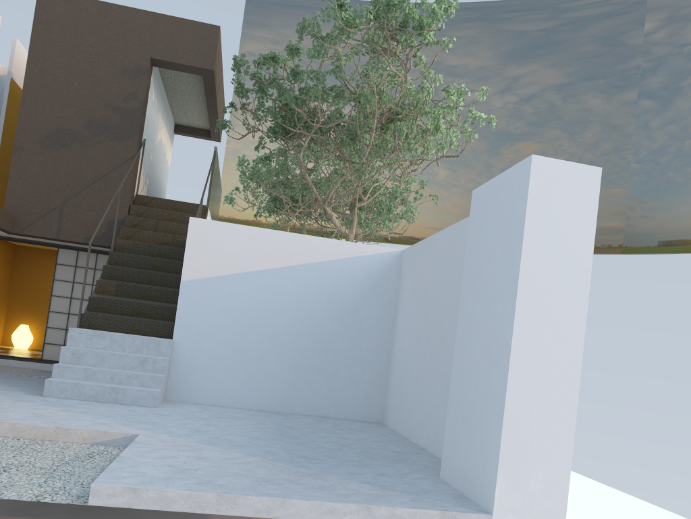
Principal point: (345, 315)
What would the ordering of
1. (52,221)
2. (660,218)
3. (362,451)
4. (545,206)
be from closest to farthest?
(545,206) → (362,451) → (52,221) → (660,218)

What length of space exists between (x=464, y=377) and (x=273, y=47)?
20.7m

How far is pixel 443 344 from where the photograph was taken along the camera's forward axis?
227 inches

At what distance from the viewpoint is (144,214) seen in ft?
30.4

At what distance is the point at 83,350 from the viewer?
6.68 metres

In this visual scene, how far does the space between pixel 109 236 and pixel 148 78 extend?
8.52ft

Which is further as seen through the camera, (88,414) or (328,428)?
(328,428)

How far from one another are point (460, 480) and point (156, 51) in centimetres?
831

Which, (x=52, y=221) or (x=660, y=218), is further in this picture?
(x=660, y=218)

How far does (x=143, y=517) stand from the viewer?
16.7 ft

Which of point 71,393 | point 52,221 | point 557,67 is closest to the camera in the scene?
point 71,393

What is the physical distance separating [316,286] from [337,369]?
3.56ft

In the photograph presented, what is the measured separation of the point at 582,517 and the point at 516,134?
52.6ft

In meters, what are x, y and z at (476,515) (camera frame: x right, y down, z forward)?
(0.79, 1.21, 3.61)

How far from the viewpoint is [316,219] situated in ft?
53.9

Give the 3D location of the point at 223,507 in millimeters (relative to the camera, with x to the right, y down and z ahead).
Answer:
(-687, 1071, 3342)

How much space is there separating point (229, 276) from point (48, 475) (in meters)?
3.96

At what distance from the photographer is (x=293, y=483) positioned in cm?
380

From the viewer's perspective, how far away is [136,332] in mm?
7307

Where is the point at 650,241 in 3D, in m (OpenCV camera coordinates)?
(9.04, -2.20, 17.68)

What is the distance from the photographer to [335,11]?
6.40 metres

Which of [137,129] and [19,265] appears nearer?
[137,129]

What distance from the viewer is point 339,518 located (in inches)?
136
